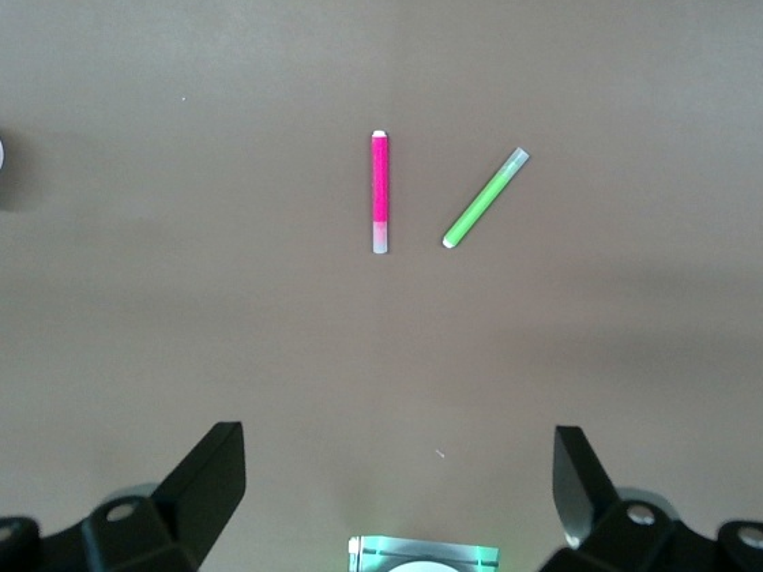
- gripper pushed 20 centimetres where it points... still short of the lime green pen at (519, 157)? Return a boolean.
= true
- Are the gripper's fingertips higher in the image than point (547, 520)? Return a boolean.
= true
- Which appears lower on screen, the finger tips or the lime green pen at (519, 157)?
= the finger tips
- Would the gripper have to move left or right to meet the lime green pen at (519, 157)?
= right
